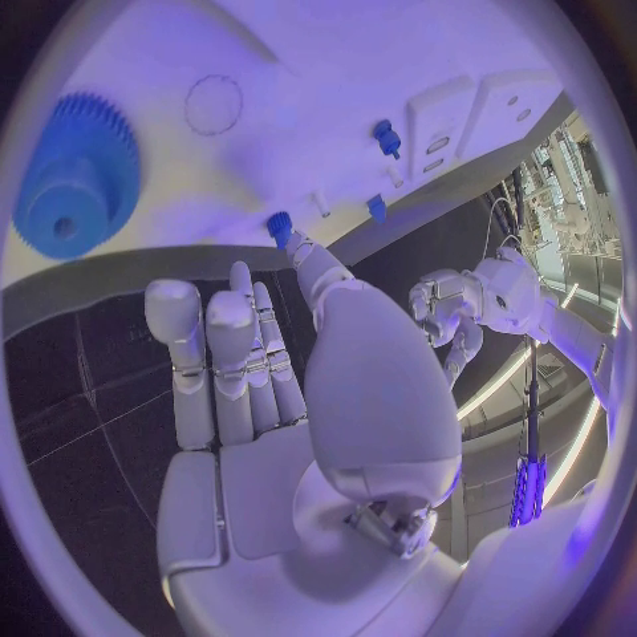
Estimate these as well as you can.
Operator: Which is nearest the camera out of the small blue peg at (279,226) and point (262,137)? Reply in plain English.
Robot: Point (262,137).
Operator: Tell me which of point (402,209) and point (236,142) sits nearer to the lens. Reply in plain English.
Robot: Point (236,142), by the look of it.
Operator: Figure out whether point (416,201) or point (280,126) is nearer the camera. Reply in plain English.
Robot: Point (280,126) sits closer.
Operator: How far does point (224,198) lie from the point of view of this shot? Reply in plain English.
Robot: Its depth is about 0.10 m.
